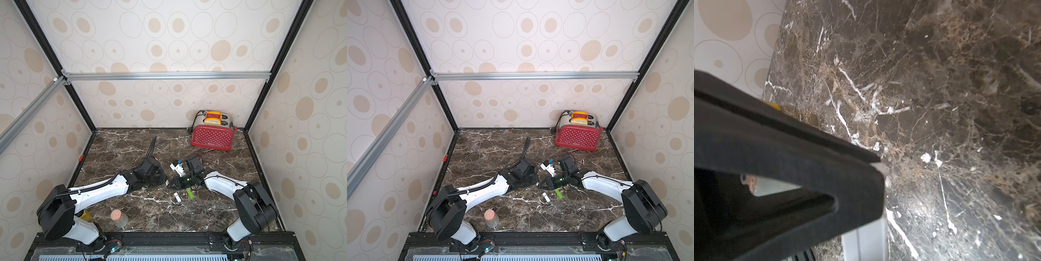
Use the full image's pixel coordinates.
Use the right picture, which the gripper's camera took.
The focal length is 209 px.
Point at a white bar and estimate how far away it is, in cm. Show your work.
Location: (867, 255)
Opposite edges: (843, 255), (888, 252)
Size in the image = √((888 - 843)² + (255 - 252)²) = 45 px
Real size ≈ 1.9 cm
Depth = focal length · real size / size in the image = 209 · 1.9 / 45 = 8.8 cm
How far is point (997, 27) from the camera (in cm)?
15.0
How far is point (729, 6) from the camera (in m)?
0.480
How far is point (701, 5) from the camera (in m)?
0.456
